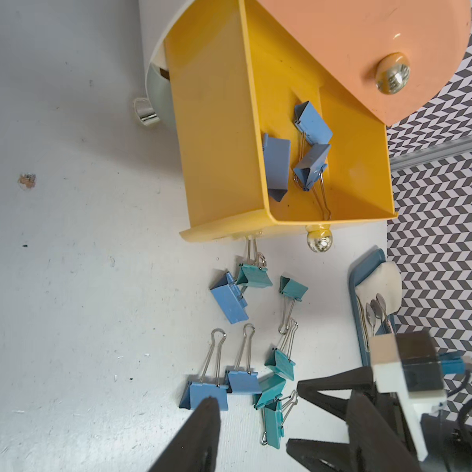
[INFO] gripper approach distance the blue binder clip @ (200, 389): 0.130 metres
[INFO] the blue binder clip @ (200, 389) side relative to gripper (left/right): left
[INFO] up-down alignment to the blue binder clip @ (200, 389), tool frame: down by 0.164 metres
